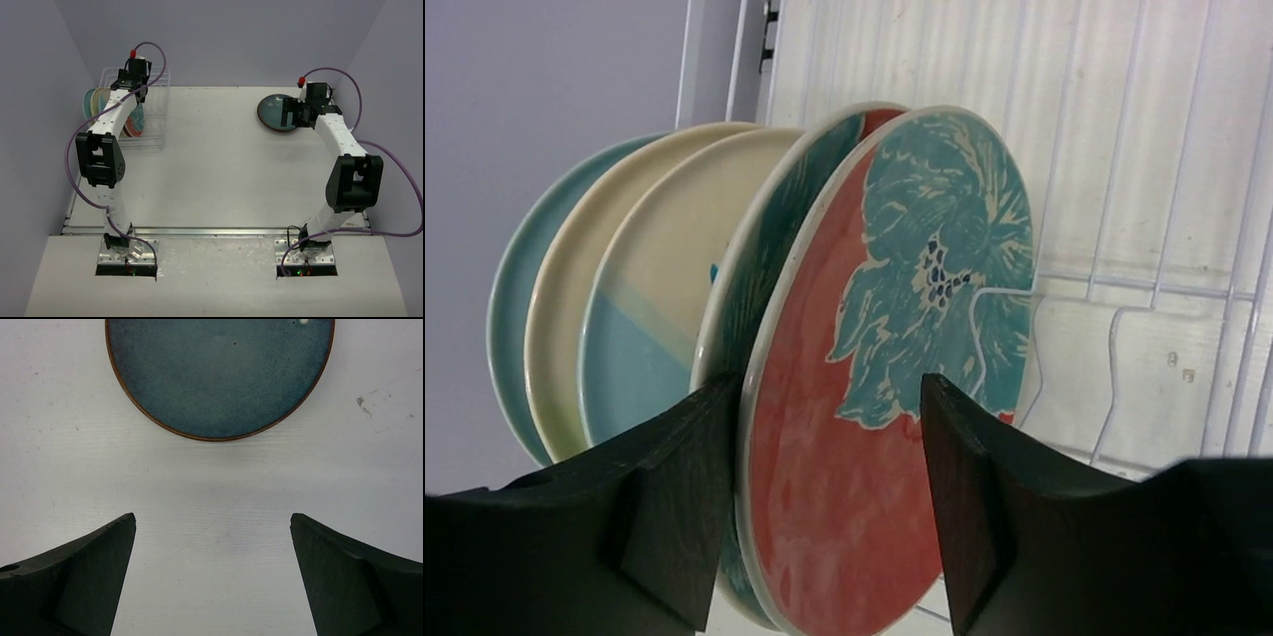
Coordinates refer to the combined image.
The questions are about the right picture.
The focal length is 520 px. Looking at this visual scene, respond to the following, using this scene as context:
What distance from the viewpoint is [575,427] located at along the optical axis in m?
0.21

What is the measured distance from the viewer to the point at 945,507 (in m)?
0.11

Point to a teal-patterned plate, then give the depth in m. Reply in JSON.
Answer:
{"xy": [756, 306], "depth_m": 0.145}

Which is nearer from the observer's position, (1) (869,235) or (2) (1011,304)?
(1) (869,235)

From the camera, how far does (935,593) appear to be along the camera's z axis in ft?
1.11

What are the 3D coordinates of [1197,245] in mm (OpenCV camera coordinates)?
(180, -41, 266)

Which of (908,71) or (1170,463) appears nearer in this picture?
(1170,463)

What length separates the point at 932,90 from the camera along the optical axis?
1.089 feet

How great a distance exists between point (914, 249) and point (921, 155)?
0.116 feet

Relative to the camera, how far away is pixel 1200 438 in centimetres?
26.8

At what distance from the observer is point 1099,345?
290 millimetres

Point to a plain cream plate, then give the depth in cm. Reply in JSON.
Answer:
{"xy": [558, 331], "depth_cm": 20.1}

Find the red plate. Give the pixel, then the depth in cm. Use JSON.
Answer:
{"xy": [876, 450], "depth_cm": 19.8}

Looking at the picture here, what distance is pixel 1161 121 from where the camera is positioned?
0.894ft

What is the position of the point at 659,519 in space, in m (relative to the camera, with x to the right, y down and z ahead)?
(-0.032, 0.032, 0.085)

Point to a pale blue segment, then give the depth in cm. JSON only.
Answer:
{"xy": [624, 372], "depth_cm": 19.9}

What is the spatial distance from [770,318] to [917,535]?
0.455ft

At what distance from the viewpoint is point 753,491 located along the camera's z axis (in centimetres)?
13.7

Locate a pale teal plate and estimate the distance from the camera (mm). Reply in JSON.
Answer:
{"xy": [507, 318], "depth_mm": 213}

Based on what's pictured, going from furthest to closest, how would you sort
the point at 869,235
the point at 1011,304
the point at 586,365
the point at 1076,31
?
the point at 1076,31 → the point at 1011,304 → the point at 586,365 → the point at 869,235

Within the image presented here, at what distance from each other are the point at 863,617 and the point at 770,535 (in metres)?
0.07

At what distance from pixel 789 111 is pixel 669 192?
0.21m
